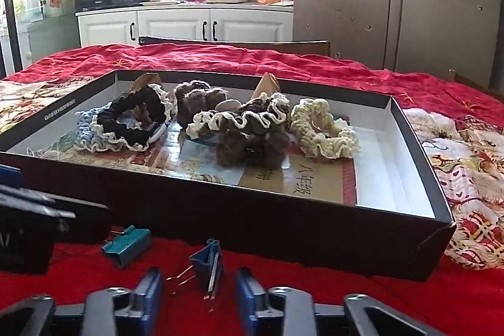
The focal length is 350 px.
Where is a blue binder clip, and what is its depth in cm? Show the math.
Location: (129, 243)
Opposite edges: (110, 259), (146, 228)
Size in the image = sqrt((146 - 110)^2 + (259 - 228)^2) = 48 px
Physical size ≈ 2.8 cm
Depth = focal length * physical size / size in the image = 350 * 2.8 / 48 = 20.4 cm
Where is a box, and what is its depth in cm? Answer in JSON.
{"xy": [391, 228], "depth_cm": 15.0}
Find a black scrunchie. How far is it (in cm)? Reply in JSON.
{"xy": [108, 117], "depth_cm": 28.7}
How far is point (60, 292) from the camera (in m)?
0.17
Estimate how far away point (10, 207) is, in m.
0.09
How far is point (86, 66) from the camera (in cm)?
56.2
